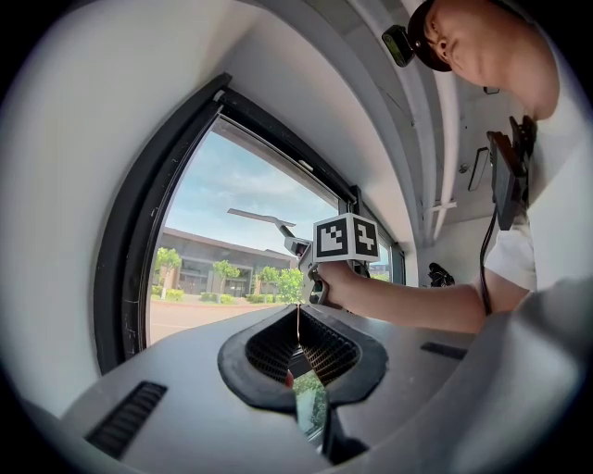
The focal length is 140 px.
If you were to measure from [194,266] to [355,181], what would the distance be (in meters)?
0.934

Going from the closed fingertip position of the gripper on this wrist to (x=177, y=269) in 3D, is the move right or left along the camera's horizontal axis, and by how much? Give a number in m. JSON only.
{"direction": "left", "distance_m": 0.306}

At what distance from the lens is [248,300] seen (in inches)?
15.81

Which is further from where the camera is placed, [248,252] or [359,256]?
[248,252]

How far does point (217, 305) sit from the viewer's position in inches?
13.18

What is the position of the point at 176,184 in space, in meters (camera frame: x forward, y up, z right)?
(0.247, 0.117, -0.271)

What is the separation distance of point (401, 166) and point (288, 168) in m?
0.946

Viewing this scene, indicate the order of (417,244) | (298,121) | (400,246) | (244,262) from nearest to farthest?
(244,262)
(298,121)
(400,246)
(417,244)

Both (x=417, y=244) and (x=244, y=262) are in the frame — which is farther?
(x=417, y=244)

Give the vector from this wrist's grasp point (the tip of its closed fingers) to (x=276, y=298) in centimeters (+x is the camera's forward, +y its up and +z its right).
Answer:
(36.1, -16.7, -8.2)

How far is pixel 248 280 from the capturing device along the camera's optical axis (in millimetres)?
414

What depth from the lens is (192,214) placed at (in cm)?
32.4

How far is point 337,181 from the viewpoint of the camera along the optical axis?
0.676 m

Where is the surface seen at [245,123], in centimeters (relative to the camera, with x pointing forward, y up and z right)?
(36.7, 36.9, -17.0)

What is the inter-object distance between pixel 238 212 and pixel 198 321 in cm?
33.8

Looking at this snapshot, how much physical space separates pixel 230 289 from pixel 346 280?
32.6 centimetres

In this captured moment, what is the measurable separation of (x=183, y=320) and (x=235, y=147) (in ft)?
1.863

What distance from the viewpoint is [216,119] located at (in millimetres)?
338

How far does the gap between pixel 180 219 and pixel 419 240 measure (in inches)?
141.37

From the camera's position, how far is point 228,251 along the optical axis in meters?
0.385

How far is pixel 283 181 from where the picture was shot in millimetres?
577

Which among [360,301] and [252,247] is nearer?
[360,301]

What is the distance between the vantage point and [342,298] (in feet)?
0.711

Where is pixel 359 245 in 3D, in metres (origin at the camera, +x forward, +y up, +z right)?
(0.178, -0.012, 0.084)

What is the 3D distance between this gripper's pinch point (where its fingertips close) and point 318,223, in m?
0.132

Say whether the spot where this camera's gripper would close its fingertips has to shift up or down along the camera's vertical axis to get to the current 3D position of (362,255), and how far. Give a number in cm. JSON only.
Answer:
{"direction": "up", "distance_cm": 2.7}

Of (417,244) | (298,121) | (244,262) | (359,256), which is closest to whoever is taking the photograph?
(359,256)
